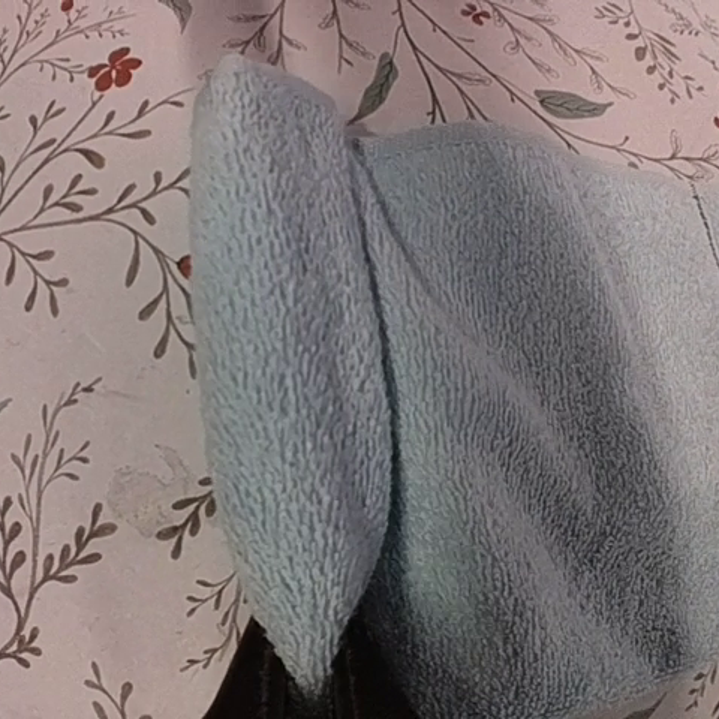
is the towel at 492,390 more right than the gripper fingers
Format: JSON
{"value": true}
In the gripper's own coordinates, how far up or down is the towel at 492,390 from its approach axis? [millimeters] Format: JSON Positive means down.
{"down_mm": -33}
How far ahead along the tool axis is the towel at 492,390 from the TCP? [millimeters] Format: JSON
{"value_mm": 35}
